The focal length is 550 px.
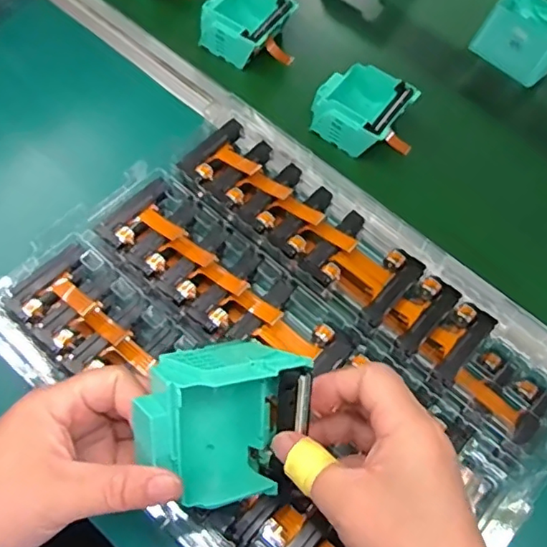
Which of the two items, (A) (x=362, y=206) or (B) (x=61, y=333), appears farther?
(A) (x=362, y=206)

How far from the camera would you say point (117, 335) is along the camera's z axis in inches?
15.07

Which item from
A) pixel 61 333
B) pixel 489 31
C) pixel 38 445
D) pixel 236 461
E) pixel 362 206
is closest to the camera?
pixel 38 445

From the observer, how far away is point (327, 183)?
45.3cm

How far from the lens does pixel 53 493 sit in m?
0.237

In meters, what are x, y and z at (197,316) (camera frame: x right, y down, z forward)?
(-0.054, 0.032, 0.396)

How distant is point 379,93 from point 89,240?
1.025ft

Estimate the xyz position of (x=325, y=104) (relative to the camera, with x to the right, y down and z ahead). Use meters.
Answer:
(0.048, -0.152, 0.510)

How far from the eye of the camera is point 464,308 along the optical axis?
1.312 ft

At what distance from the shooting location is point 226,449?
11.39 inches

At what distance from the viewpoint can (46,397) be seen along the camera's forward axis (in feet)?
0.865

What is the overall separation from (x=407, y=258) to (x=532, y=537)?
343 mm

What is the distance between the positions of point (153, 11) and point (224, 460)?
52.4 centimetres

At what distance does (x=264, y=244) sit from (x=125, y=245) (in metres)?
0.105

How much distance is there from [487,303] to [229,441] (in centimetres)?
22.7

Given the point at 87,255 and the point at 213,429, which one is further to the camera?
the point at 87,255

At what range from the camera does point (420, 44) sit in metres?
0.607

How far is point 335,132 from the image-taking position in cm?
51.6

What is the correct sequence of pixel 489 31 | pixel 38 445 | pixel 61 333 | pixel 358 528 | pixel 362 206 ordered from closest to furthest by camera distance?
pixel 358 528
pixel 38 445
pixel 61 333
pixel 362 206
pixel 489 31

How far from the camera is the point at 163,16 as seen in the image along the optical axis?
62.9 cm

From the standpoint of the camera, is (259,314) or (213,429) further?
(259,314)

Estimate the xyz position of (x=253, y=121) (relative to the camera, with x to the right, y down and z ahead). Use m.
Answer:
(-0.017, -0.130, 0.487)

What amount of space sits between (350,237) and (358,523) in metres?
0.244
